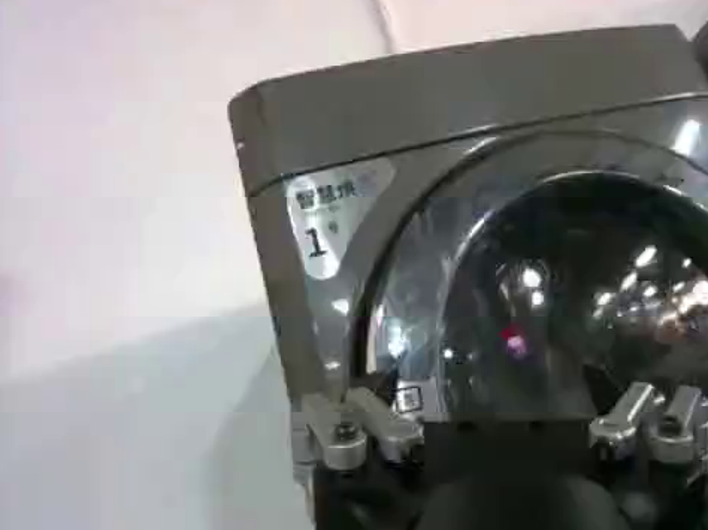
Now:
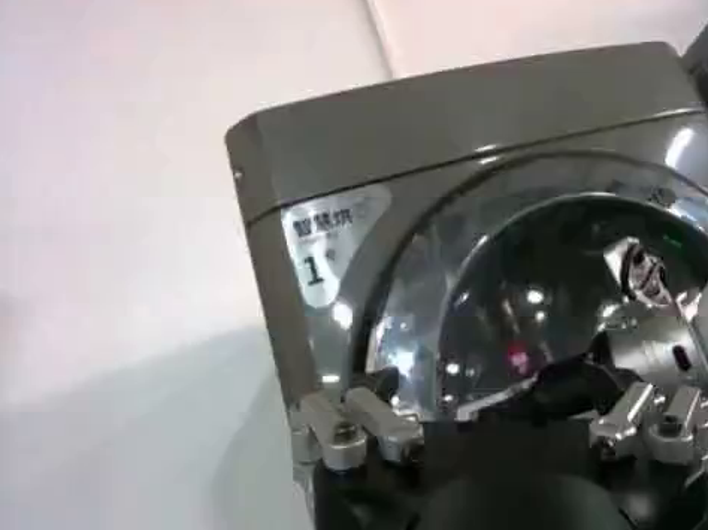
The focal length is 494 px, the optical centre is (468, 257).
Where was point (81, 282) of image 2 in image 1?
[79, 259]
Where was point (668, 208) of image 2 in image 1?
[673, 189]
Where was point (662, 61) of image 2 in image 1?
[670, 45]
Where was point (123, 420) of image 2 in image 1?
[120, 397]
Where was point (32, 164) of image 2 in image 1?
[30, 139]
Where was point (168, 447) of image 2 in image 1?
[164, 424]
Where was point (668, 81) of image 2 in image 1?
[675, 65]
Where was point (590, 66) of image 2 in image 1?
[598, 47]
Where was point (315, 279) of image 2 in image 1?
[318, 251]
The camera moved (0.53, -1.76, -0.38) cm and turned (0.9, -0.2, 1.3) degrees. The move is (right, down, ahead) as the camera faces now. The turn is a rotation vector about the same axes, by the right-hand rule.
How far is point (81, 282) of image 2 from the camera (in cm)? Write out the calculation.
Same point in image 1: (79, 259)
Lens distortion: small
Corrected for the turn = (79, 259) rotated by (-0.9, 0.2, -1.3) degrees = (82, 276)
Disparity in y = 276 - 282 = -6 px, too small to triangulate
Depth ≈ 118.3 cm
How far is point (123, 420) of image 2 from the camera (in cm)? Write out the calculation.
Same point in image 1: (120, 397)
Lens distortion: small
Corrected for the turn = (120, 397) rotated by (-0.9, 0.2, -1.3) degrees = (124, 413)
Disparity in y = 413 - 420 = -7 px, too small to triangulate
Depth ≈ 109.8 cm
